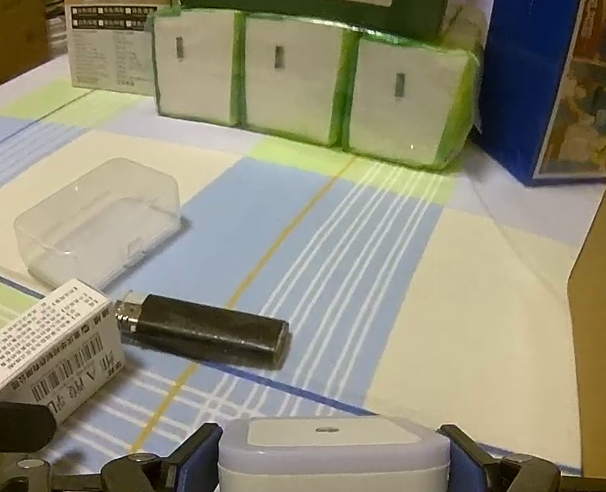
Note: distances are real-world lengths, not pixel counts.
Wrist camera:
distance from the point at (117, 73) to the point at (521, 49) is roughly 36.2 centimetres
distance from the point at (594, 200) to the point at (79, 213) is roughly 37.8 centimetres
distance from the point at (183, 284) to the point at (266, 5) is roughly 21.7 centimetres
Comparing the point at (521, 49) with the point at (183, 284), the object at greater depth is the point at (521, 49).
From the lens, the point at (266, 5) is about 34.1 centimetres away.
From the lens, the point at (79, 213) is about 29.1 centimetres away.
